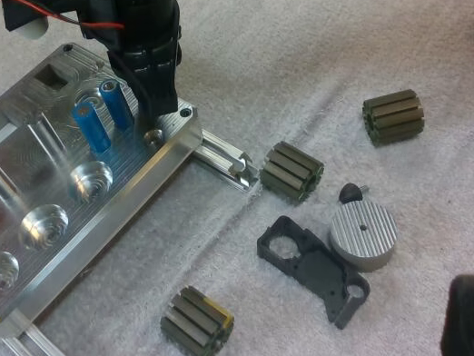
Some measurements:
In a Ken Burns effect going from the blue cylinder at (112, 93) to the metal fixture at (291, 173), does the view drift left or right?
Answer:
right
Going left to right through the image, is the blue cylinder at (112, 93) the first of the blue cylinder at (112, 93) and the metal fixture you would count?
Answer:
yes
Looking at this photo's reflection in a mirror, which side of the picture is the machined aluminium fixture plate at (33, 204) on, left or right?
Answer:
right
